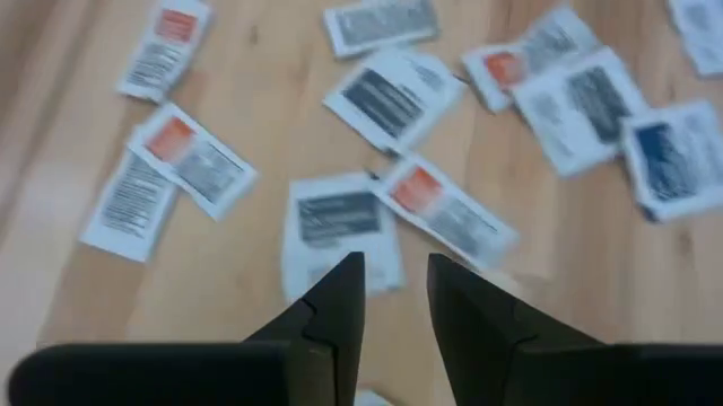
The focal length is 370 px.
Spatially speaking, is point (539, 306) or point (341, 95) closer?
point (539, 306)

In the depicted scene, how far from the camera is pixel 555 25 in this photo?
0.189 metres

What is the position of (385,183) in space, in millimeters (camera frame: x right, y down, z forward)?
(11, -10, 175)

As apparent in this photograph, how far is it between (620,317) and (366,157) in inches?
5.24

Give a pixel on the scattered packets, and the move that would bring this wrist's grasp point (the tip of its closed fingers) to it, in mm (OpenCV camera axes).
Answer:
(340,230), offset (-21, -6, 61)

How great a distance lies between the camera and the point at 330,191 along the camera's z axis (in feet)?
0.574

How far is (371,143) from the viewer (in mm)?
180

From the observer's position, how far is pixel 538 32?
0.620 feet

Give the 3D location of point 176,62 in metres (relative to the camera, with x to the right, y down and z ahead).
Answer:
(-0.099, -0.075, 0.194)

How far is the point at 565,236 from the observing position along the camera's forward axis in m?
0.167

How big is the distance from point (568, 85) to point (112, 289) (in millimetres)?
239

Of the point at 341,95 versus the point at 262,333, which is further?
the point at 341,95

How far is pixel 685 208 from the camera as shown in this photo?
16.7 cm

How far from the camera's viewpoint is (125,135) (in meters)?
0.185

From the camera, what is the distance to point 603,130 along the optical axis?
17.6 centimetres

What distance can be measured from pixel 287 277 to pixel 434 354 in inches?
2.86

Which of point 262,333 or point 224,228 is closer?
point 262,333

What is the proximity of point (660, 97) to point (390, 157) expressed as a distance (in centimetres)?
13.8
